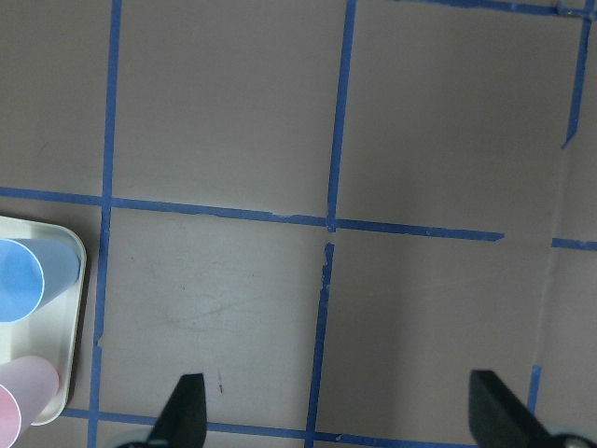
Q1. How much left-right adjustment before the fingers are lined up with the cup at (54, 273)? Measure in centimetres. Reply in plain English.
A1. I need to move sideways to line up with the cup at (54, 273), and the move is 24.5 centimetres left.

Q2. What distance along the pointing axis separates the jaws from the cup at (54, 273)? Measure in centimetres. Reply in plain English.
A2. In the gripper's forward direction, the gap from the tips to the cup at (54, 273) measures 24.2 centimetres.

